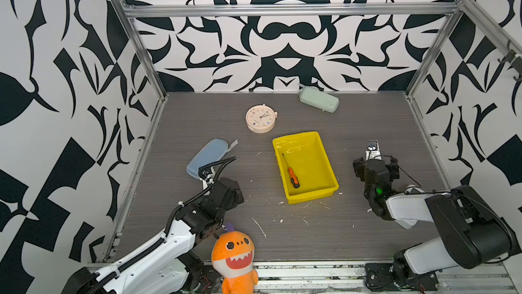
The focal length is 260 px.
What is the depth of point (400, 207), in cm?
63.4
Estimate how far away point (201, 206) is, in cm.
65.2
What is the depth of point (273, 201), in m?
0.906
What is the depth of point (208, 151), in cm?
101.5
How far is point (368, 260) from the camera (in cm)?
79.0
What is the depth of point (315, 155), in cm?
101.5
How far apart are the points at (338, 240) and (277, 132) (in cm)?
46.6
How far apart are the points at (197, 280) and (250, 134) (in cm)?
55.3
